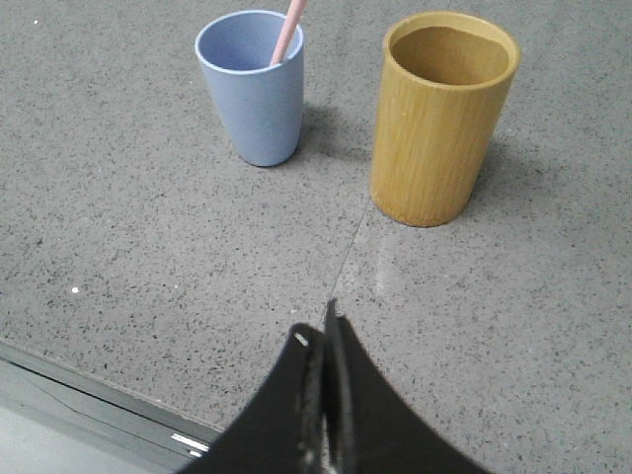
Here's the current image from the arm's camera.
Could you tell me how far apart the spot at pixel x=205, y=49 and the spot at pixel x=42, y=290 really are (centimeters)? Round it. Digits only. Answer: 21
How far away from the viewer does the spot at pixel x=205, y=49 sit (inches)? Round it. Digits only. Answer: 14
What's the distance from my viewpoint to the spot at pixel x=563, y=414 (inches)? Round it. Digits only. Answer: 11
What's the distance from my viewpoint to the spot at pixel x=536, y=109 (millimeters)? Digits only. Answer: 456
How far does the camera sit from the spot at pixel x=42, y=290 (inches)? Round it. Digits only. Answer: 14
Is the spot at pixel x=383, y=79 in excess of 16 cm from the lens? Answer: yep
